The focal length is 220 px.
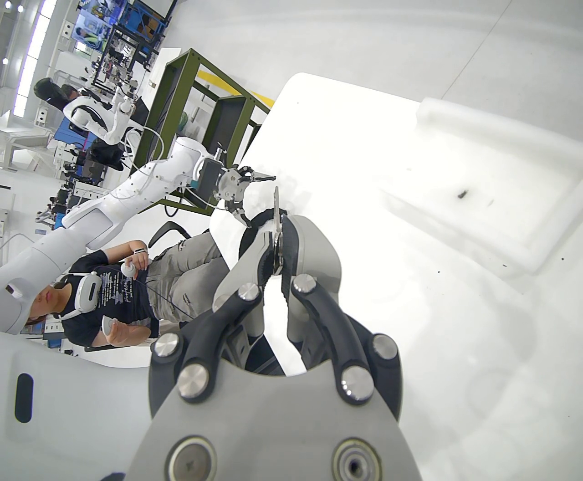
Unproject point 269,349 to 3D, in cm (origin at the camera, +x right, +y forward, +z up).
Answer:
(-5.9, 95.2, -51.2)

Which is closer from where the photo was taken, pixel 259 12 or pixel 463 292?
pixel 463 292

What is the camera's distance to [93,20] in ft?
10.224

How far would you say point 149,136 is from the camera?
44.36 inches

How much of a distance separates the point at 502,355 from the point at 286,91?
0.772m

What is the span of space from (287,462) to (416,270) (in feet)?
1.250

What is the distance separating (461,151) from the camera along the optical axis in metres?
0.327

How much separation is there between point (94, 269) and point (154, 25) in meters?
4.673

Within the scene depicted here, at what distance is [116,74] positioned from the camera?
3425mm

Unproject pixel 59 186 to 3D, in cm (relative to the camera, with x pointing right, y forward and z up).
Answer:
(-420.9, 390.1, 87.3)

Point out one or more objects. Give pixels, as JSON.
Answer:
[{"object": "key", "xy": [275, 205]}]

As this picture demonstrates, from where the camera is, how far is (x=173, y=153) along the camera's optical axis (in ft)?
1.694

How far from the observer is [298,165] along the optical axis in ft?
1.876

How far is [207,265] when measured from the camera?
92.6 cm

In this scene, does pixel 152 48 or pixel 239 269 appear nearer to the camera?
pixel 239 269

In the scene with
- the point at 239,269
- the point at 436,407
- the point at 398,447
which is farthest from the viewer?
the point at 436,407

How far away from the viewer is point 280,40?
1700 millimetres

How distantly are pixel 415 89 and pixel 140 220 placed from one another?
3372 millimetres
